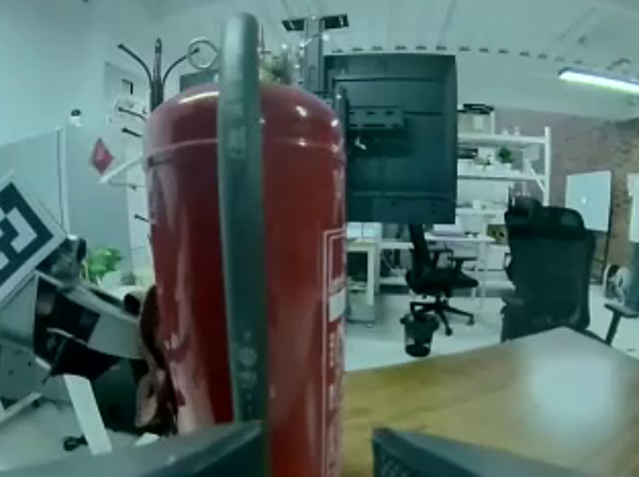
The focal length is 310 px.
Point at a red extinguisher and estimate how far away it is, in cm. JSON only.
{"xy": [241, 155], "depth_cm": 9.7}
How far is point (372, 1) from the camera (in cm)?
218.7
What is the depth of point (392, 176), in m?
1.14
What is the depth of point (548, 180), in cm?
285.6
